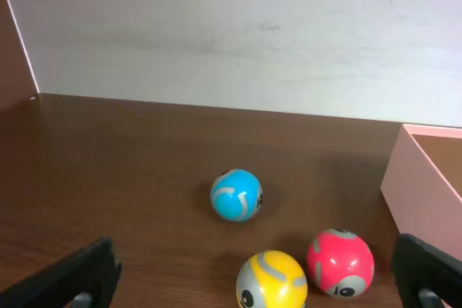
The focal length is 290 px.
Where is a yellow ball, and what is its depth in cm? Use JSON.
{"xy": [271, 287], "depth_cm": 21.9}
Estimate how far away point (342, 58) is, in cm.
57.1
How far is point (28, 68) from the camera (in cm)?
64.6
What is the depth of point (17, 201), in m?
0.359
